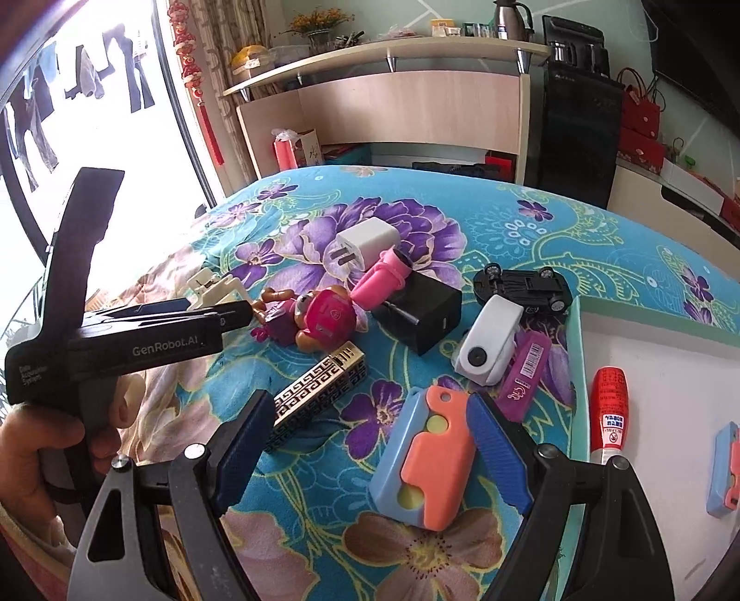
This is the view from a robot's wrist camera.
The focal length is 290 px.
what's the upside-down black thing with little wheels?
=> a toy car
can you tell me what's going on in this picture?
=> a hand-held gripper is reaching over a table with a blue floral cloth, where a bunch of small items are scattered next to a shallow tray.
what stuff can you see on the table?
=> chargers, a toy car, a small doll-like figure, a patterned gold and black tube, a blue and orange toy, a tray
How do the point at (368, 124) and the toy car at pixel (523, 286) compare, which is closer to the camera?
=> The toy car at pixel (523, 286)
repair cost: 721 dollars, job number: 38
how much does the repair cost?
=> 721 dollars
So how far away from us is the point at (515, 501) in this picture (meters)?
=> Roughly 0.061 m
